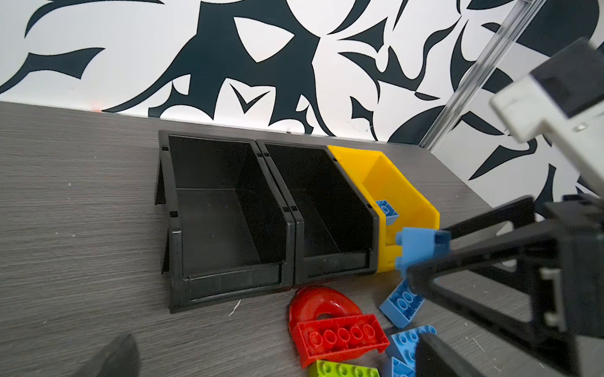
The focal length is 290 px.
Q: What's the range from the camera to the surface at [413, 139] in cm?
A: 87.0
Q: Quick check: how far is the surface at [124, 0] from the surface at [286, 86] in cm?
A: 30.6
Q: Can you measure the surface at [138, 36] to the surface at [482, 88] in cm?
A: 80.6
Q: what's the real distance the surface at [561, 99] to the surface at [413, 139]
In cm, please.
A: 72.5
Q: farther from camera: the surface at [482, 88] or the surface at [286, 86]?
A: surface at [482, 88]
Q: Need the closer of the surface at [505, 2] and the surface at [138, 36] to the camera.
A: surface at [138, 36]
